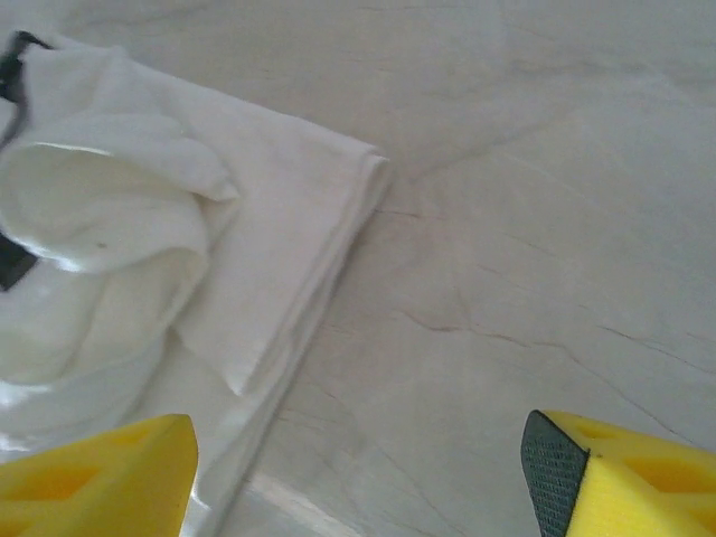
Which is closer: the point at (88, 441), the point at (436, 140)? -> point at (88, 441)
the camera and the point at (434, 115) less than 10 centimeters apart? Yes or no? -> No
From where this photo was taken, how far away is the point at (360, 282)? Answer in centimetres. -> 20.6
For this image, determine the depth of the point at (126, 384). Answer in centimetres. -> 22.0
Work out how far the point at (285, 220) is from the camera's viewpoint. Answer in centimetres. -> 22.5
